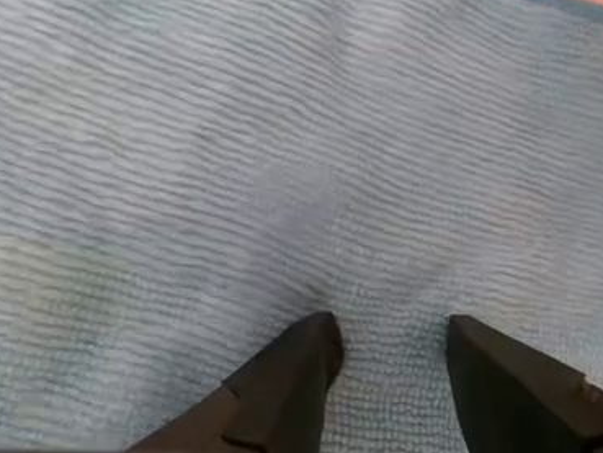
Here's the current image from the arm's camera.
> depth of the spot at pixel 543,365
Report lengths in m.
0.078
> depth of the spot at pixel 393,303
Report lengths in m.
0.111
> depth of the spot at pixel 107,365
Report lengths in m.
0.097
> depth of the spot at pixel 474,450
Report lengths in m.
0.089
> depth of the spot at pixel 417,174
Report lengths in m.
0.115
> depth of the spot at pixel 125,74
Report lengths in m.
0.105
